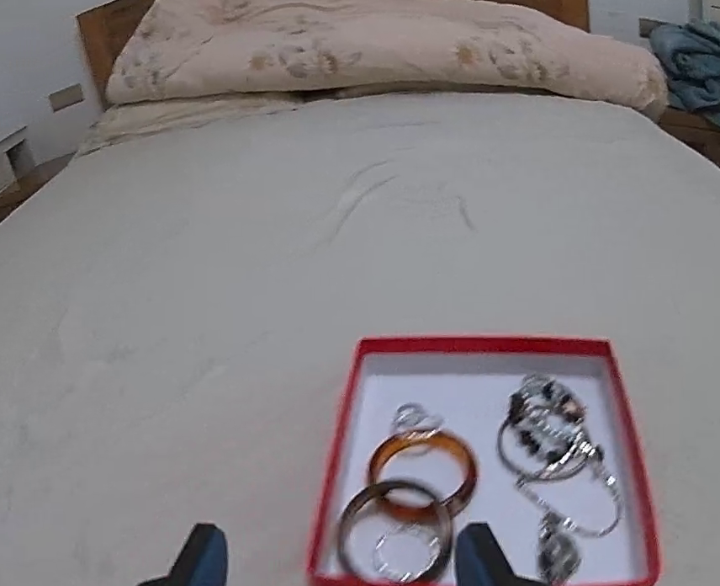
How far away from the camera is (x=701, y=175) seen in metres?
0.755

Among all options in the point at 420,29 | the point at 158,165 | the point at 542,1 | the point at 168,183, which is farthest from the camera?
the point at 542,1

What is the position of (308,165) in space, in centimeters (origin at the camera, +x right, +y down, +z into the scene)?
(-8.7, -22.4, 88.1)

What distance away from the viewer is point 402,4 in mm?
1379

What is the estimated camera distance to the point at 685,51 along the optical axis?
4.196 ft

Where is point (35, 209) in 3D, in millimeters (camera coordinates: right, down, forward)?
(-783, -243, 1086)

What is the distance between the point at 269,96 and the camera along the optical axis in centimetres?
134.2

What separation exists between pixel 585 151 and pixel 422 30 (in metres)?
0.628

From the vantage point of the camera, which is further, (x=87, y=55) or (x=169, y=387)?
(x=87, y=55)

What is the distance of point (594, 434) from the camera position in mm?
327

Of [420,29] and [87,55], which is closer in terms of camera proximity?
[420,29]

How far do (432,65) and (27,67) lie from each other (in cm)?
157.9

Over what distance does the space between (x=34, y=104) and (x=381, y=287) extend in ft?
6.482

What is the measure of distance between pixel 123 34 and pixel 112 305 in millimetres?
1484

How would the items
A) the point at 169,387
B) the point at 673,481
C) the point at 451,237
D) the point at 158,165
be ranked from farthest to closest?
1. the point at 158,165
2. the point at 451,237
3. the point at 169,387
4. the point at 673,481

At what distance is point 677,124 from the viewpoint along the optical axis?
4.351 ft

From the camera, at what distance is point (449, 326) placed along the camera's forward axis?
1.494 ft

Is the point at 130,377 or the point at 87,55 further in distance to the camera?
the point at 87,55

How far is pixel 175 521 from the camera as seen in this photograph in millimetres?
312

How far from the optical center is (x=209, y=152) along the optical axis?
107.6 centimetres

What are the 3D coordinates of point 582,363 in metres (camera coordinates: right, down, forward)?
(0.170, 0.048, 0.368)

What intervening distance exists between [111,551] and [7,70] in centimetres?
215.3

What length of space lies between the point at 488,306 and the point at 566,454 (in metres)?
0.184
